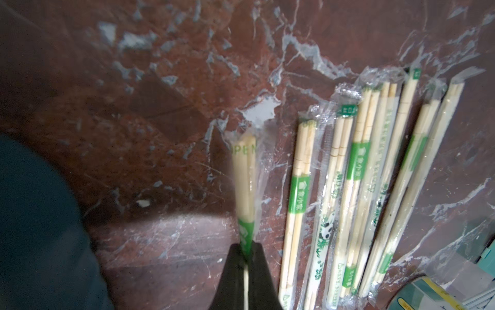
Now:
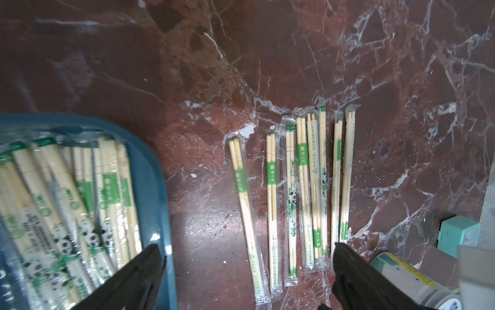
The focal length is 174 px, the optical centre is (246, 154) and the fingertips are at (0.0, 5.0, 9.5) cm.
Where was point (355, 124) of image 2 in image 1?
[456, 108]
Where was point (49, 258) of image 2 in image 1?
out of view
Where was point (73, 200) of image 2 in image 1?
out of view
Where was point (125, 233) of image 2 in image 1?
out of view
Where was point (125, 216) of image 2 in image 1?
out of view
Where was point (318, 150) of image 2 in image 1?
[385, 155]
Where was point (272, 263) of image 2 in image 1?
out of view
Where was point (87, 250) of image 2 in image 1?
out of view
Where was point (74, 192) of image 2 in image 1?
out of view
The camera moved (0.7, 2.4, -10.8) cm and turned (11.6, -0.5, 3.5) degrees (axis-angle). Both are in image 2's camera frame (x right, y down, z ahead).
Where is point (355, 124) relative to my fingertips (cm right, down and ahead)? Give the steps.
Match in image 1: (456, 108)
Lens distortion: small
Without the rotation = (456, 108) rotated by (-11.6, 0.5, -3.5) degrees = (449, 132)
Parallax in x = 449 - 355 = 94 px
Pixels from centre = 449 - 246 = 203 px
Depth = (focal length * move right - pixels from centre * move ahead) / parallax = (174 * 0.7 - 203 * (-10.8)) / 94 = (121.8 - (-2192.4)) / 94 = 2314.2 / 94 = 24.6 cm
Right of the camera: about 15.5 cm
Down from the camera: about -4.0 cm
From the fingertips = (right, down, depth) - fingertips = (15.5, -4.0, 24.6) - (0.0, 5.0, 9.5) = (15.5, -9.0, 15.1) cm
Would closing now pinch that exact spot? no
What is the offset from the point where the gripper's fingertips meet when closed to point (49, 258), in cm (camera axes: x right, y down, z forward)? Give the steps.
Match in image 1: out of view, so can't triangulate
Depth: about 15.3 cm
Right of the camera: about -17.5 cm
Down from the camera: about 8.6 cm
From the fingertips = (right, down, depth) - fingertips = (-17.5, 8.6, 15.3) - (0.0, 5.0, 9.5) = (-17.5, 3.6, 5.8) cm
Would closing now pinch that exact spot? no
